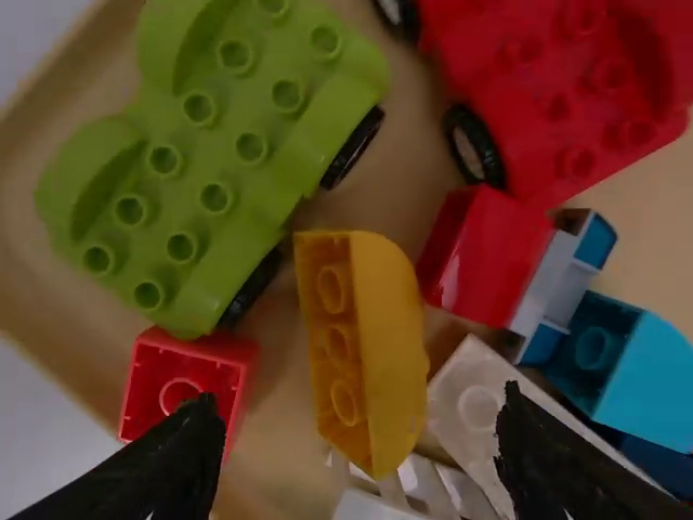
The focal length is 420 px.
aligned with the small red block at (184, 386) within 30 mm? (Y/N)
N.
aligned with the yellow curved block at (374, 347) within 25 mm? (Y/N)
Y.
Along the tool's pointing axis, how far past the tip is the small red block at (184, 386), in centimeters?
2.4 cm.
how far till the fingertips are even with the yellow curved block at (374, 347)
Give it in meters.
0.013 m.
